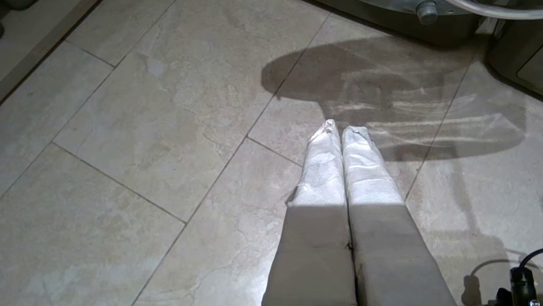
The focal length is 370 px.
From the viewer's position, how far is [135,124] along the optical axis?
769 millimetres

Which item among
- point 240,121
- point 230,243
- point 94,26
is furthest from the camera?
point 94,26

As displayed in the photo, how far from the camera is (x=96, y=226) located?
69.5 cm

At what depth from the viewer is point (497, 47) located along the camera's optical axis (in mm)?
720

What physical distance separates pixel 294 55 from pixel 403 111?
0.263 meters

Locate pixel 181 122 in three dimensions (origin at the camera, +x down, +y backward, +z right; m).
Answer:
(-0.061, -0.764, -0.179)

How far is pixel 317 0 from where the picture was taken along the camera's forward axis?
0.838m

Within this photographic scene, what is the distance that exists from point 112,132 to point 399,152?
22.41 inches

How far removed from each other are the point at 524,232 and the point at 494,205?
69mm

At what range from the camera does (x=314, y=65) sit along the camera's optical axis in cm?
79.5

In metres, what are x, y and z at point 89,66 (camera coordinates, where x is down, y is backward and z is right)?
(-0.183, -0.829, -0.384)

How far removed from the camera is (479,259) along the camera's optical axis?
615 mm

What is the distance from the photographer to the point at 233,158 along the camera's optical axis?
72.7 centimetres

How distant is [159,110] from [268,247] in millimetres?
356

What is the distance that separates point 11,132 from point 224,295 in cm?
54.0

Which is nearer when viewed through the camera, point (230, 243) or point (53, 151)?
point (230, 243)

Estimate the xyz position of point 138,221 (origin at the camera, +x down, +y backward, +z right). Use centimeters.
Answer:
(12.4, -69.2, -24.1)

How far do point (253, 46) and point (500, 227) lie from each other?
61.7 centimetres

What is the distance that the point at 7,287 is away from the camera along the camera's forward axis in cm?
66.7

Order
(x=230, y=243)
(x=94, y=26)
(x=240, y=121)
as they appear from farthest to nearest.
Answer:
(x=94, y=26)
(x=240, y=121)
(x=230, y=243)

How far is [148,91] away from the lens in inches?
31.38

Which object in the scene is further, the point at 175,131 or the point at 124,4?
the point at 124,4

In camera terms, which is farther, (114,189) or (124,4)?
(124,4)
